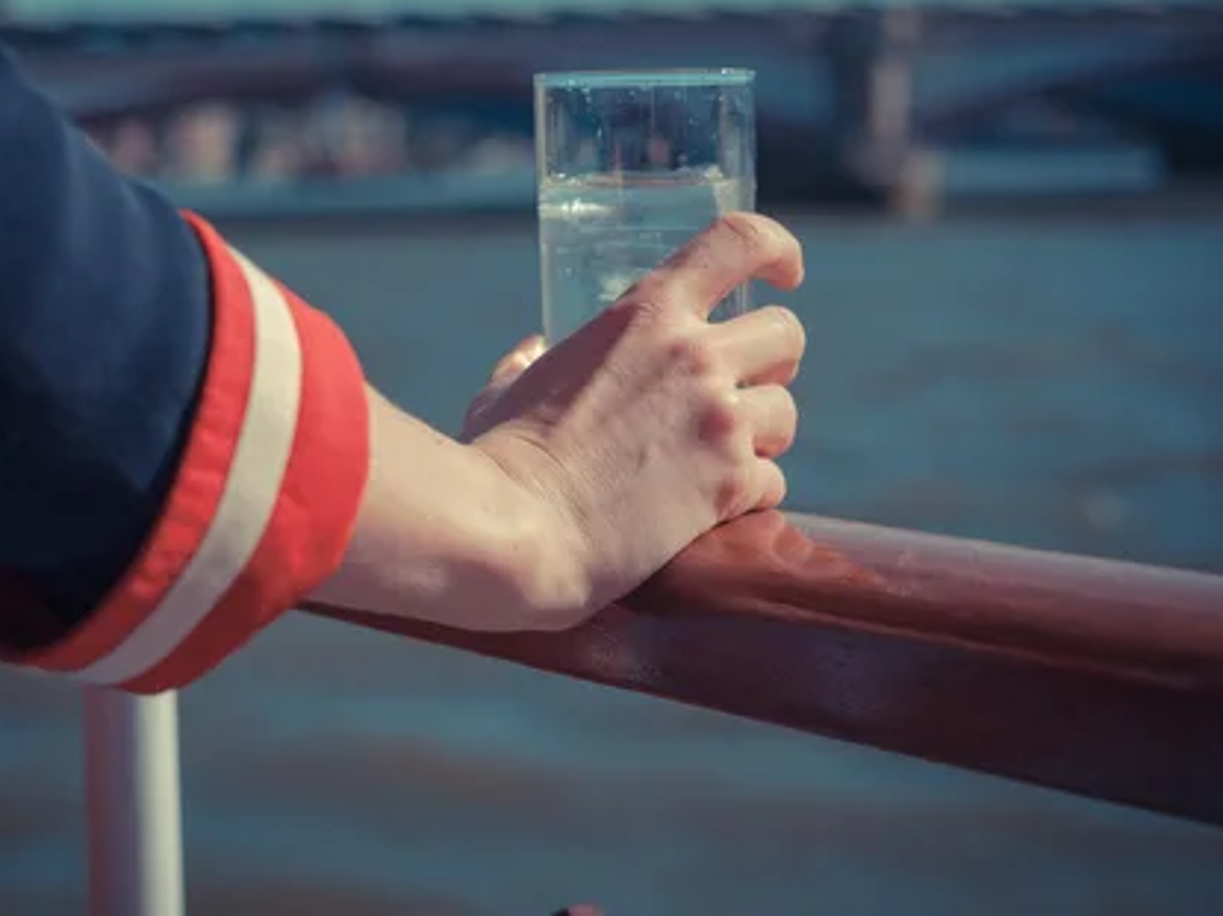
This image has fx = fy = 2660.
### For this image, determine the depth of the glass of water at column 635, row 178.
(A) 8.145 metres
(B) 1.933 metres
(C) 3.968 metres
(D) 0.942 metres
D

